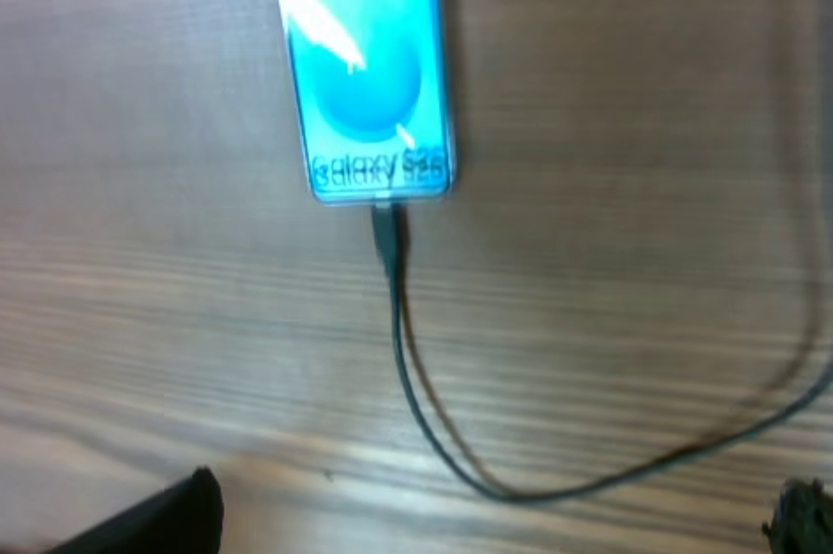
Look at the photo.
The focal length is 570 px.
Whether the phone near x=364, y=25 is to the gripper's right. Nope.
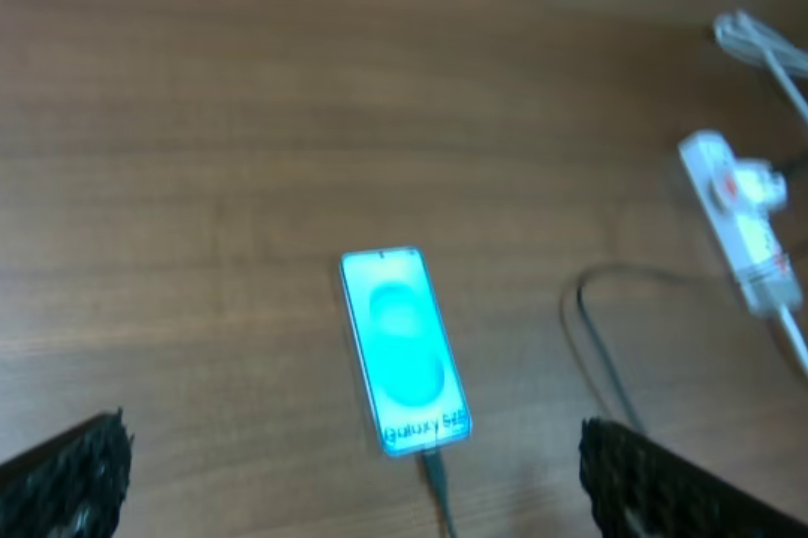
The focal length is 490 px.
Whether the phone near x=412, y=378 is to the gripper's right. Yep.
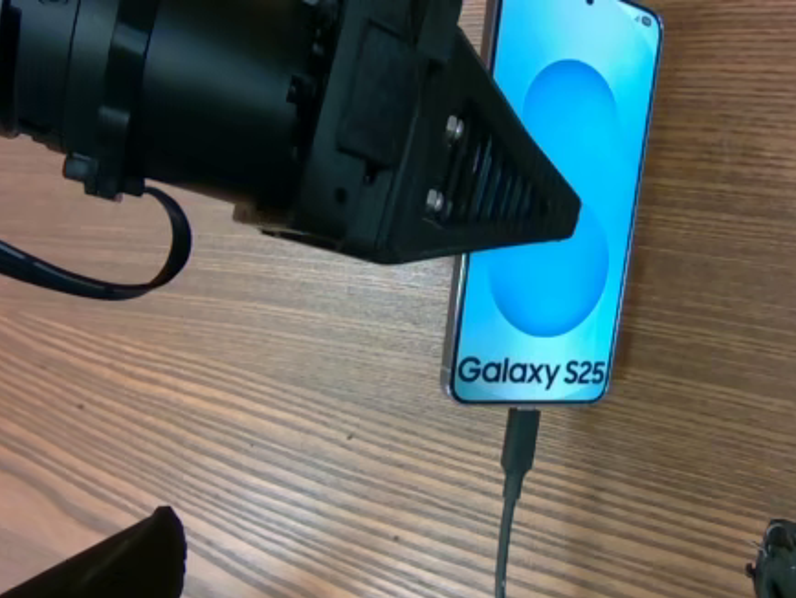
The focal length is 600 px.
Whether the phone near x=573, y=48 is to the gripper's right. Yep.
